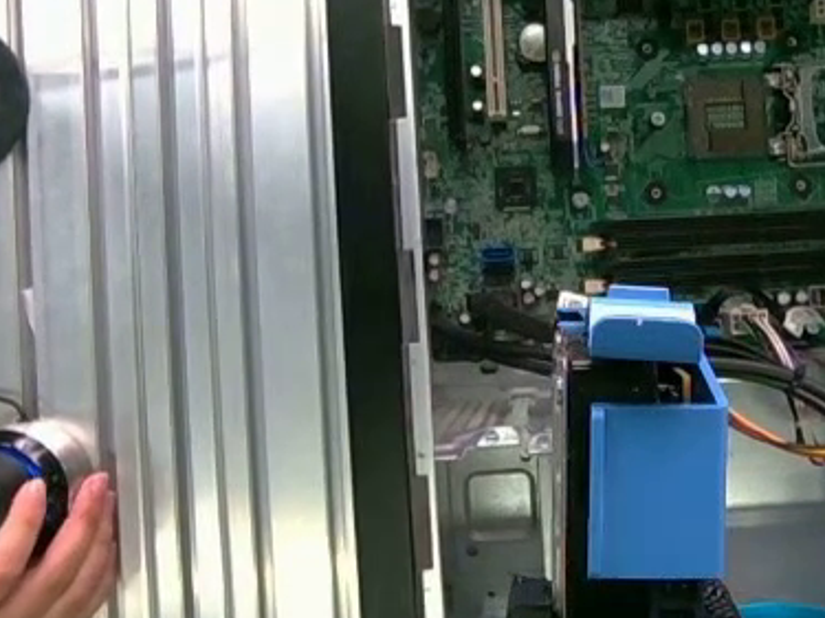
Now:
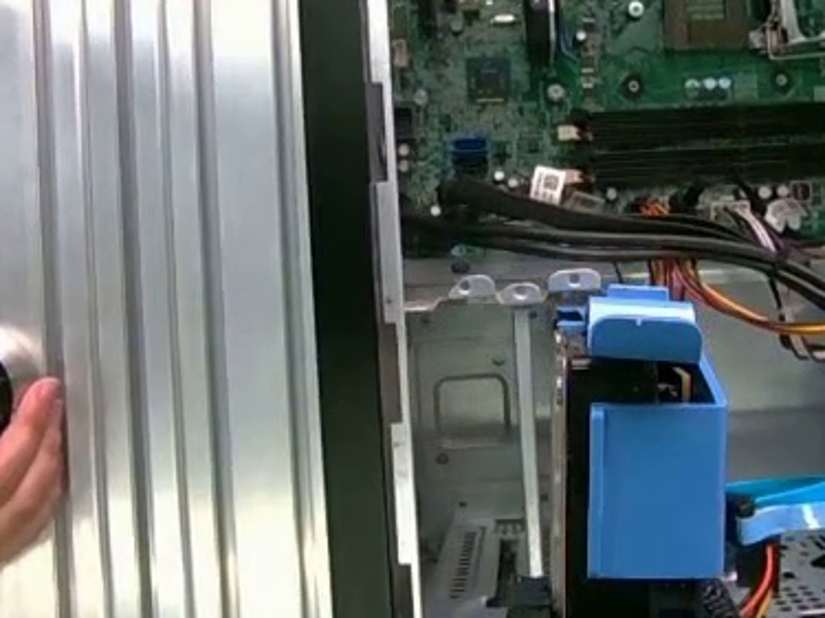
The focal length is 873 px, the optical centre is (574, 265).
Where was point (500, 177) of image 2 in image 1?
[527, 284]
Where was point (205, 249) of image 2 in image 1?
[247, 348]
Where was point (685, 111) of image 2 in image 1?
[706, 217]
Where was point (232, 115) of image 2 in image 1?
[271, 218]
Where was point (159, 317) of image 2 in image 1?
[204, 413]
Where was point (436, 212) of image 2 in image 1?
[466, 319]
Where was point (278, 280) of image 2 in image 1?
[315, 378]
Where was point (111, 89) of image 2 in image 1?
[157, 195]
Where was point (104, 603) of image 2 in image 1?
out of view
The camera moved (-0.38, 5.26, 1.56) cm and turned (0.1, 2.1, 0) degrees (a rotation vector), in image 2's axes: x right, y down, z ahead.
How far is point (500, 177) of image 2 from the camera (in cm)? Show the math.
Match in image 1: (527, 284)
Lens distortion: small
Corrected for the turn = (527, 284) rotated by (-0.1, -2.1, 0) degrees = (495, 286)
Parallax in y = 286 - 177 = 109 px
Pixels from centre = 286 - 265 = 21 px
Depth = (focal length * move down - pixels from centre * move ahead) / parallax = (873 * 5.26 - 21 * 1.56) / 109 = (4591.98 - 32.76) / 109 = 4559.22 / 109 = 41.8 cm
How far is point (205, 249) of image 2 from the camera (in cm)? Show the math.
Match in image 1: (247, 348)
Lens distortion: small
Corrected for the turn = (247, 348) rotated by (-0.1, -2.1, 0) degrees = (210, 351)
Parallax in y = 351 - 249 = 102 px
Pixels from centre = 351 - 265 = 86 px
Depth = (focal length * move down - pixels from centre * move ahead) / parallax = (873 * 5.26 - 86 * 1.56) / 102 = (4591.98 - 134.16) / 102 = 4457.82 / 102 = 43.7 cm
